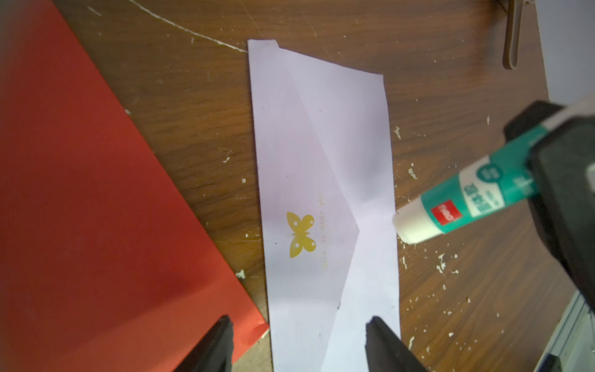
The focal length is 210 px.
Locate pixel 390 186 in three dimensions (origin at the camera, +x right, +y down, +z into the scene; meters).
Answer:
(0.076, -0.012, 0.175)

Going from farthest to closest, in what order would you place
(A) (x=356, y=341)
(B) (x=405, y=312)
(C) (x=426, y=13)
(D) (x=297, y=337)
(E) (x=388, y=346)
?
(C) (x=426, y=13) → (B) (x=405, y=312) → (A) (x=356, y=341) → (D) (x=297, y=337) → (E) (x=388, y=346)

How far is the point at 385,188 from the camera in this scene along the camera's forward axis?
0.565 ft

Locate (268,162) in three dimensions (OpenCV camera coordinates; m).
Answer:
(-0.019, -0.022, 0.128)

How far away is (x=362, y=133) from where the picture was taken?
16.2 centimetres

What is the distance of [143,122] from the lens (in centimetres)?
10.1

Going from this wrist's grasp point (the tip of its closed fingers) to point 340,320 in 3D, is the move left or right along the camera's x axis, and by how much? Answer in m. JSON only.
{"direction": "right", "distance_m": 0.029}

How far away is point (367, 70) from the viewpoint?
166mm

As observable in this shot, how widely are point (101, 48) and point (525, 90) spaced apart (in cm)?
47.8

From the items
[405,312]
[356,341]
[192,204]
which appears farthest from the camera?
[405,312]

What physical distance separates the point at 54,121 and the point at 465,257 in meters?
0.324

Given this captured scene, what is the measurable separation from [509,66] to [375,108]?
21.2 centimetres

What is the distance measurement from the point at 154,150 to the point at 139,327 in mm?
79

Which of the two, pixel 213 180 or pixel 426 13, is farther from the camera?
pixel 426 13

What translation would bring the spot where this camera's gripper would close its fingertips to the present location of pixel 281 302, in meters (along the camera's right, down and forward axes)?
(-0.011, 0.008, 0.035)

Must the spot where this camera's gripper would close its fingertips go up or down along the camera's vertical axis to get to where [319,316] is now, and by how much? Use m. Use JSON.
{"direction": "down", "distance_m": 0.022}

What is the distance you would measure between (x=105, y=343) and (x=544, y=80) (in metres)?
0.597

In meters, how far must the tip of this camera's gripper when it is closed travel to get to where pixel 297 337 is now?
0.050

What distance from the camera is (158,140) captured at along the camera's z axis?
10.4 cm

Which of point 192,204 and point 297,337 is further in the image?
point 297,337

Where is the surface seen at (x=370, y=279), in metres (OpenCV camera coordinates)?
(0.056, 0.056, 0.163)

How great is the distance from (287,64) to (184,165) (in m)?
0.087

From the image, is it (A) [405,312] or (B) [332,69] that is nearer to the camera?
(B) [332,69]

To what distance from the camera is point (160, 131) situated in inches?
4.10

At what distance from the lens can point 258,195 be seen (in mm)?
126

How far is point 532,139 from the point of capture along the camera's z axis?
0.272 feet

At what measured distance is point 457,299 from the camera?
0.216 metres
